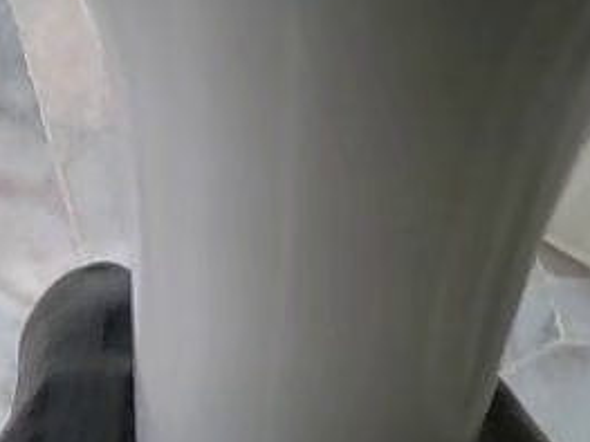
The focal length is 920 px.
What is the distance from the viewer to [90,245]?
690mm

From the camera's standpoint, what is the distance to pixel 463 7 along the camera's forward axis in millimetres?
57

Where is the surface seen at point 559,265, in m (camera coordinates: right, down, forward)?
(0.185, 0.033, 0.667)

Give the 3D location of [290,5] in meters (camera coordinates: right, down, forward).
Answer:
(0.000, -0.013, 0.056)

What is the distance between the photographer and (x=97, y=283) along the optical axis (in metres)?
0.09

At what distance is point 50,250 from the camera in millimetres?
680

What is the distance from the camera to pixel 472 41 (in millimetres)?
58

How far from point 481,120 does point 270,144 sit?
0.01 metres

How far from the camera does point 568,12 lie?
0.06 meters

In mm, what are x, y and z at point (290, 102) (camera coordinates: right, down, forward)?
(0, -7, 58)

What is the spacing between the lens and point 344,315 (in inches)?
2.48

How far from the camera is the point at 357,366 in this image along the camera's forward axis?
0.206ft

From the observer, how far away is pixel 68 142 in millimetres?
699
